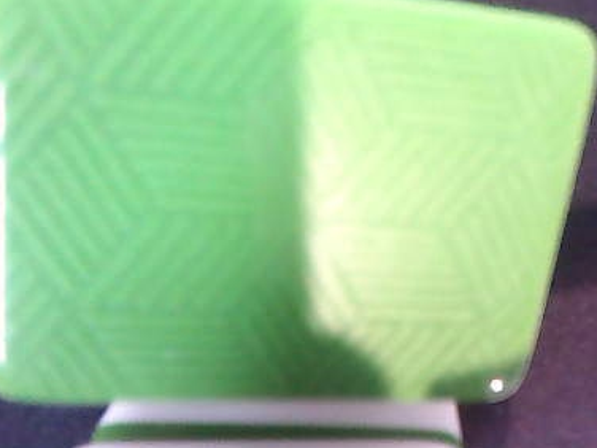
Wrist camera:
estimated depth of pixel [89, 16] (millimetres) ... 48
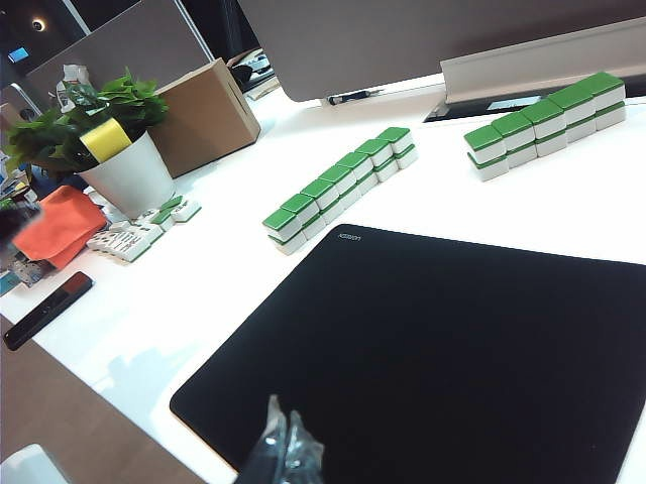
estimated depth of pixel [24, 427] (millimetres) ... 1962
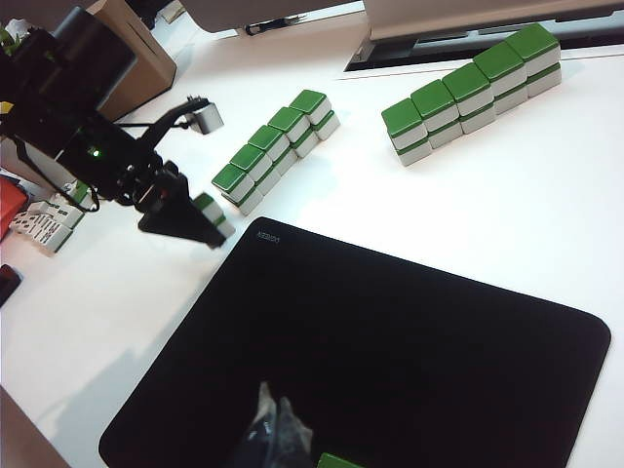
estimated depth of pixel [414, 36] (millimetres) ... 593
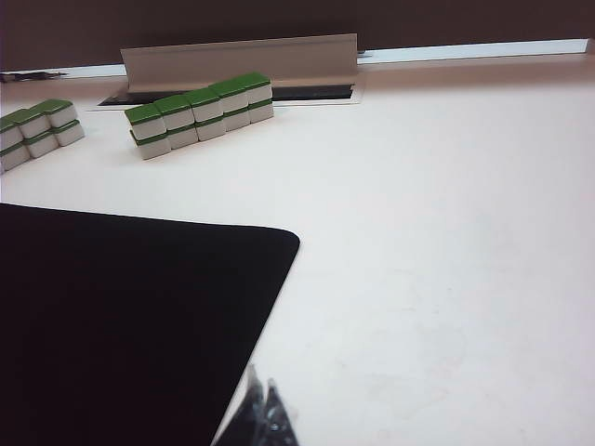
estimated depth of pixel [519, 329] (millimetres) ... 239
